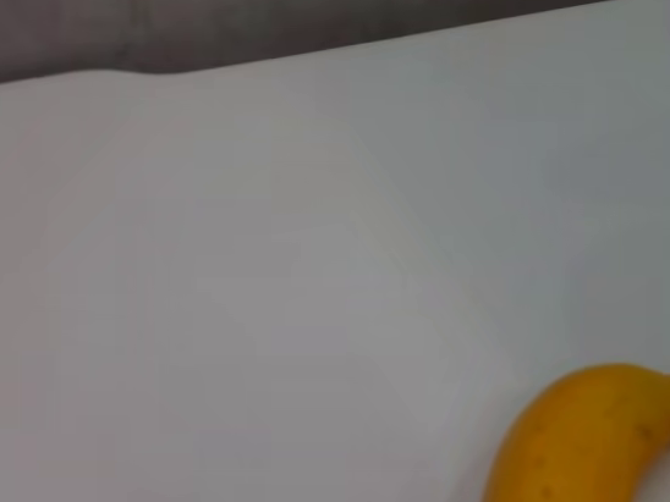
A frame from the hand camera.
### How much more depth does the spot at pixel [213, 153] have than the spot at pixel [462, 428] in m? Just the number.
0.14

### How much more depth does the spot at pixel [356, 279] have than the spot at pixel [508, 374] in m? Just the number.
0.04

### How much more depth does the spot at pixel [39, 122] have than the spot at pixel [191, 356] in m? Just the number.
0.14

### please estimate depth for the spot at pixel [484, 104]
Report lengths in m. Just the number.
0.41

